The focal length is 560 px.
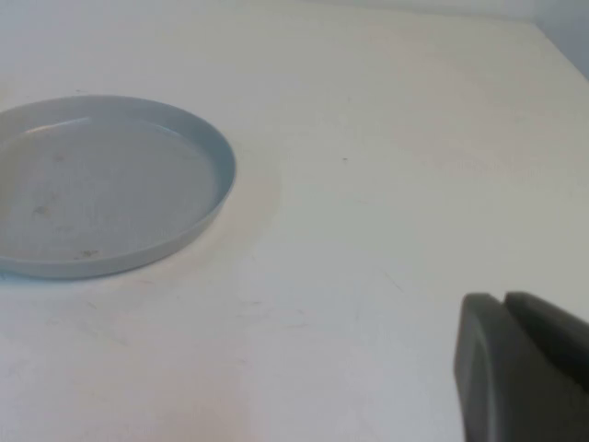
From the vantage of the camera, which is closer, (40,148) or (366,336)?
(366,336)

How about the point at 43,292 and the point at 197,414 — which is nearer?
the point at 197,414

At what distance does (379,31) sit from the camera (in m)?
0.658

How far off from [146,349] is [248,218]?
0.117 m

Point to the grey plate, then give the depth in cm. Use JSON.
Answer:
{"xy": [101, 184], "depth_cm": 36.9}

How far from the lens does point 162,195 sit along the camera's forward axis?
36.5 centimetres

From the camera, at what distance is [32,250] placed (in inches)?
12.48

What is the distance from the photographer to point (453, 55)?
2.031 ft

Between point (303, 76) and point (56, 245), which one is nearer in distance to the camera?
point (56, 245)

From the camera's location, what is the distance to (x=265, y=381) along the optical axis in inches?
10.51

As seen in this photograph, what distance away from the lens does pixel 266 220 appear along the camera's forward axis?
0.362 meters

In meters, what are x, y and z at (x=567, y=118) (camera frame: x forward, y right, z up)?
(0.522, 0.255, 0.106)

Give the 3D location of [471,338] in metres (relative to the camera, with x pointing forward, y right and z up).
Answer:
(0.111, 0.035, -0.021)

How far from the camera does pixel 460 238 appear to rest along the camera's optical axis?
36.7cm

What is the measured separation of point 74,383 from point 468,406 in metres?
0.202

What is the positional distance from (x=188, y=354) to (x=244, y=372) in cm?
2.9

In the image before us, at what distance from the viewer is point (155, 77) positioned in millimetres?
506

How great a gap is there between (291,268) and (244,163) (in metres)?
0.115
